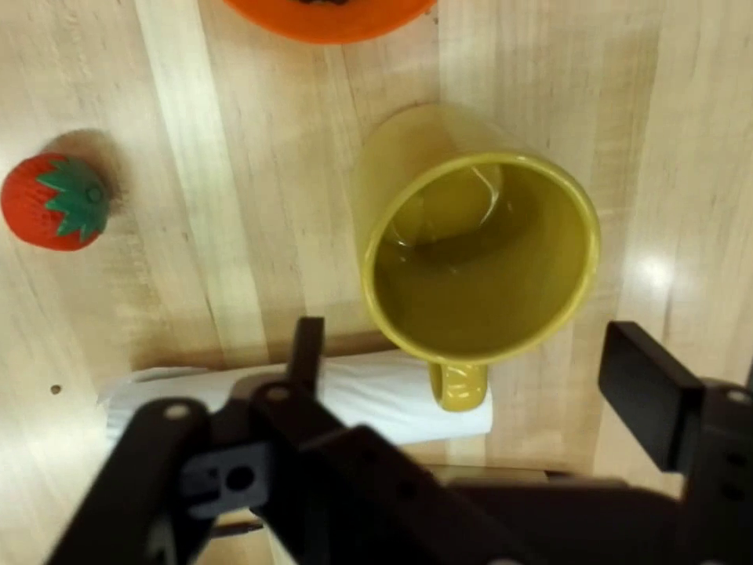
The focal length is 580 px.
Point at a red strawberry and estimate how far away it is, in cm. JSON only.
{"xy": [36, 205], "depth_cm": 25.0}
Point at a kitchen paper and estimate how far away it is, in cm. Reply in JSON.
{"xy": [378, 400], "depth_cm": 32.2}
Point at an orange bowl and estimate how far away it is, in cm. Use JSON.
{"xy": [331, 23], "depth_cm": 23.9}
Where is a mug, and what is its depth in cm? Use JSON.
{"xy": [486, 305], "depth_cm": 26.3}
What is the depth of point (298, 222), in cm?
31.3
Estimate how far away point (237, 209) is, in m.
0.306
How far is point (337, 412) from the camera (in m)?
0.322
